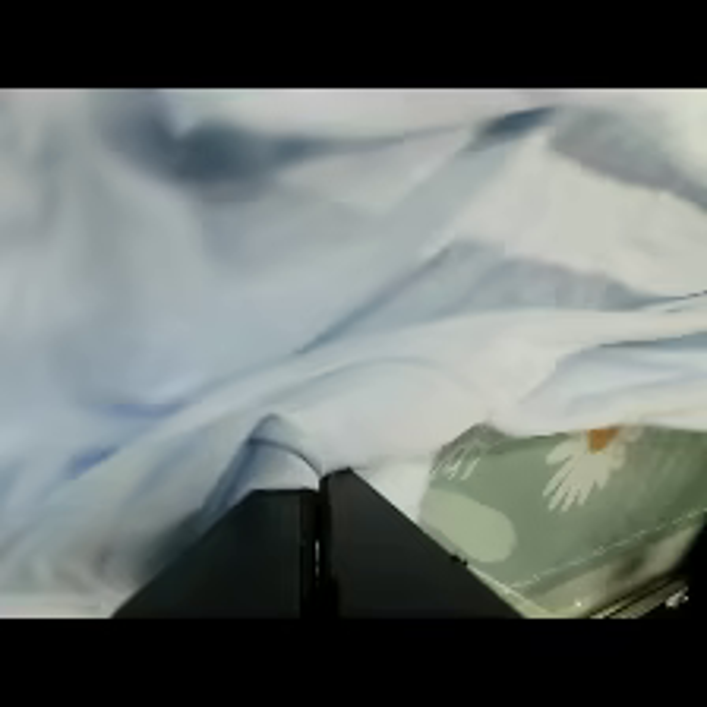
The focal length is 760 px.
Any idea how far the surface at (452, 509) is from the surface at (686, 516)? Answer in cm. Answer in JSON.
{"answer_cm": 37.3}
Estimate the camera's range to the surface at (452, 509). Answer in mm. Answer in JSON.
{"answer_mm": 381}
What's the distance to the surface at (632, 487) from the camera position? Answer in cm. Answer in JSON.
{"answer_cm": 53.5}
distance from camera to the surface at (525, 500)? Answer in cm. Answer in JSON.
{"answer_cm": 43.0}
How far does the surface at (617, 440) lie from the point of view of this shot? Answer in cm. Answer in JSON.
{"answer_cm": 47.6}
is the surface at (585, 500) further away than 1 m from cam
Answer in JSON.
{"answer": false}
